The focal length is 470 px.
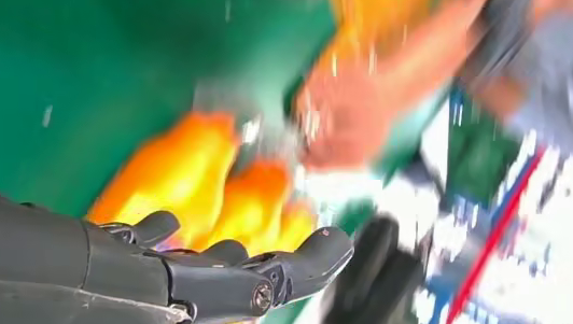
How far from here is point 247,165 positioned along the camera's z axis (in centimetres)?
47.0

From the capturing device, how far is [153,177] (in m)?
0.30

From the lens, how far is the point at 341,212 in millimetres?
737

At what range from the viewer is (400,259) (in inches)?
36.77

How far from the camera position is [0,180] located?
0.26 m

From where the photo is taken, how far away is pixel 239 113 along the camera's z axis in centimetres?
42.0

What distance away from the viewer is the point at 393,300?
94.6 centimetres
